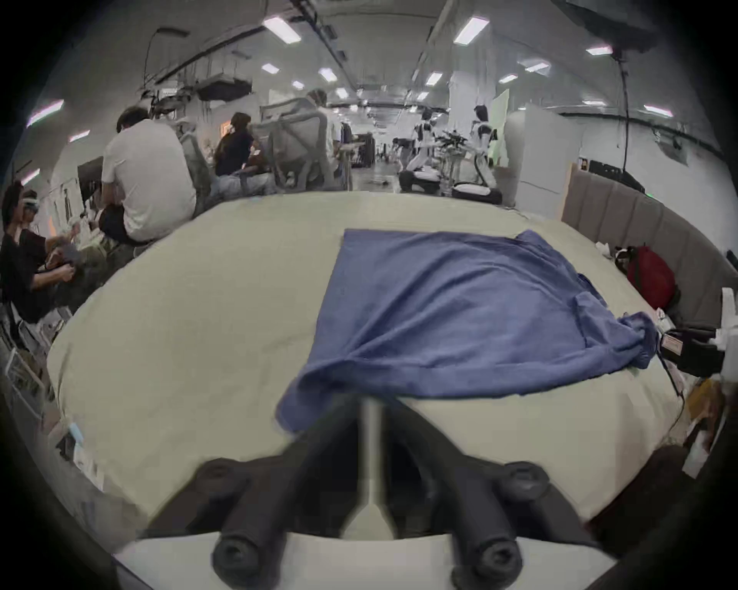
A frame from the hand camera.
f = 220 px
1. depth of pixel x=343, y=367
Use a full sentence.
Judging by eye, pixel x=343, y=367 is 7.5 inches from the camera.
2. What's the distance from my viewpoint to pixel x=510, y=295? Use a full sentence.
Pixel x=510, y=295 is at a depth of 12.6 inches.
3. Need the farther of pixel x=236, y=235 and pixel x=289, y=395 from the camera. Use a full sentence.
Of pixel x=236, y=235 and pixel x=289, y=395, the more remote from the camera is pixel x=236, y=235.
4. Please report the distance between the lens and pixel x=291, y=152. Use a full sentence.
Relative to the camera, pixel x=291, y=152 sits at a depth of 42.5 inches.
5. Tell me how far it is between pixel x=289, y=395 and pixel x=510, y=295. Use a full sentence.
The Euclidean distance from pixel x=289, y=395 to pixel x=510, y=295 measures 14.0 inches.
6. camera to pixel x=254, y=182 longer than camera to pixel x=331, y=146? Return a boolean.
True
